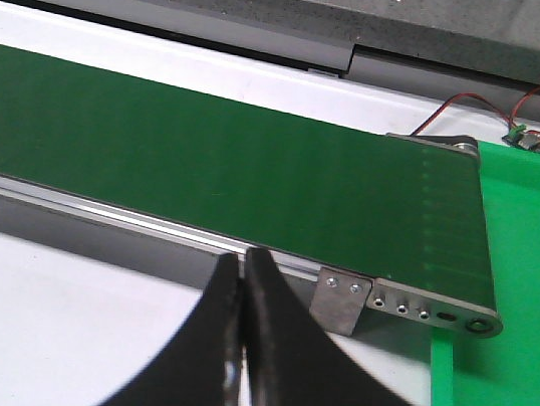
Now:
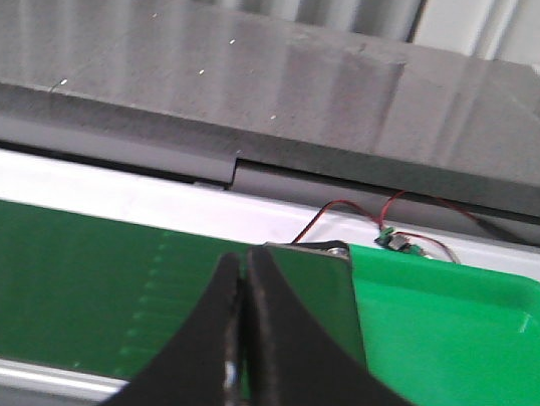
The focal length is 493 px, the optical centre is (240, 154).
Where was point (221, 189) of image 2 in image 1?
[335, 77]
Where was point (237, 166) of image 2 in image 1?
[355, 53]
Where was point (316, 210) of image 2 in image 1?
[439, 103]
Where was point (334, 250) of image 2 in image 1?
[461, 145]
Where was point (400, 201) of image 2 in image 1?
[537, 97]
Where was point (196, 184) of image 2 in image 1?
[309, 71]
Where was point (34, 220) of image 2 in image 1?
[164, 100]
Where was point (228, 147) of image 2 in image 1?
[347, 32]
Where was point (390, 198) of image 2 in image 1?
[526, 94]
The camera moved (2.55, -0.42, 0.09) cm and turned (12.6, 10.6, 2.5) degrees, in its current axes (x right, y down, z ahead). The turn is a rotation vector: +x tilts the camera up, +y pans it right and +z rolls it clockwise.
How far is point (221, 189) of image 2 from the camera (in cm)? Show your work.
Same point in image 1: (335, 77)
Lens distortion: small
With the camera's turn undone = (335, 77) rotated by (-12.6, -10.6, -2.5) degrees = (241, 185)
Shift in x = 241 - 221 = 20 px
Pixels from centre = 241 - 240 = 1 px
Depth = (focal length * move right - pixels from centre * move ahead) / shift = (493 * 2.55 - 1 * 0.09) / 20 = (1257.15 - 0.09) / 20 = 1257.06 / 20 = 62.9 cm
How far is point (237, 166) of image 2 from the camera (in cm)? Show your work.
Same point in image 1: (355, 53)
Lens distortion: small
With the camera's turn undone = (355, 53) rotated by (-12.6, -10.6, -2.5) degrees = (258, 161)
Shift in x = 258 - 237 = 21 px
Pixels from centre = 258 - 240 = 18 px
Depth = (focal length * move right - pixels from centre * move ahead) / shift = (493 * 2.55 - 18 * 0.09) / 21 = (1257.15 - 1.62) / 21 = 1255.53 / 21 = 59.8 cm
